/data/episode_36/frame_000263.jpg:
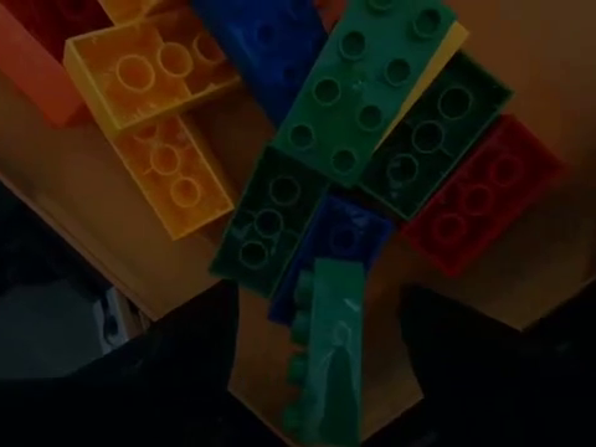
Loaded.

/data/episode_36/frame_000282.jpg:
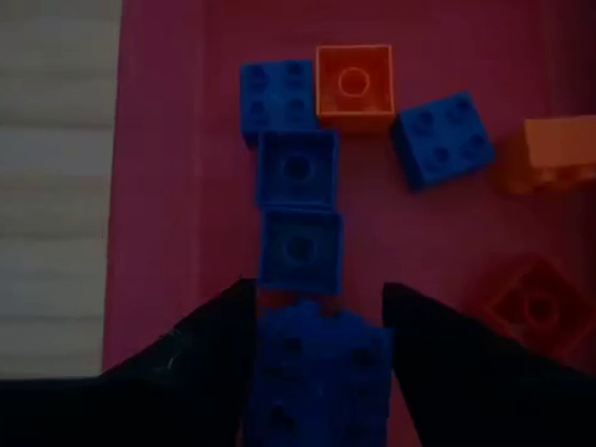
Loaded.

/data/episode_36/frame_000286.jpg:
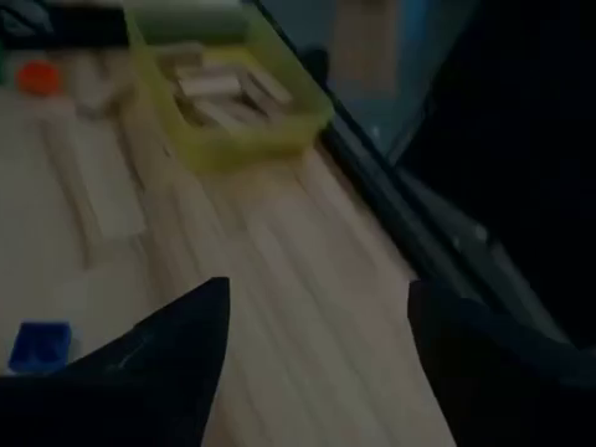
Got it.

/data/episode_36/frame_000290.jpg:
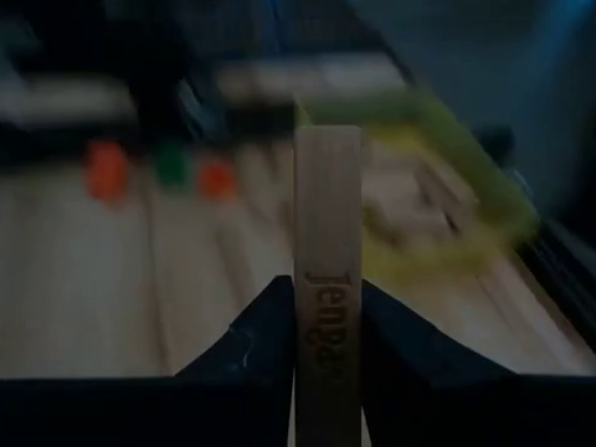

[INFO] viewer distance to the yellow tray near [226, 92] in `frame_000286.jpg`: 49 cm.
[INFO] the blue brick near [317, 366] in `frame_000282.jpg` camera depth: 9 cm.
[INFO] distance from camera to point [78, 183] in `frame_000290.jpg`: 46 cm.
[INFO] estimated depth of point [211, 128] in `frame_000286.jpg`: 45 cm.
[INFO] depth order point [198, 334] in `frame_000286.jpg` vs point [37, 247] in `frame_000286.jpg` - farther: Point [37, 247] in `frame_000286.jpg`.
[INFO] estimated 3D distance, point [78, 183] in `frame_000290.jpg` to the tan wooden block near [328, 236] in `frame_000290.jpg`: 46 cm.
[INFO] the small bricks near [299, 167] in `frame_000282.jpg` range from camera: 17 cm.
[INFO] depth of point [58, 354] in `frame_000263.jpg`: 22 cm.
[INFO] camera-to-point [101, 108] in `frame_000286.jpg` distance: 46 cm.
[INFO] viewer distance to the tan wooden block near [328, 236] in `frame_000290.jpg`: 9 cm.
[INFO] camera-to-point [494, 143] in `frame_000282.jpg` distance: 19 cm.
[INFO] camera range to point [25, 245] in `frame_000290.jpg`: 40 cm.
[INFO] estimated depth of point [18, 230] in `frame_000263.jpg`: 20 cm.
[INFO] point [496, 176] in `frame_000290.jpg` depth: 45 cm.
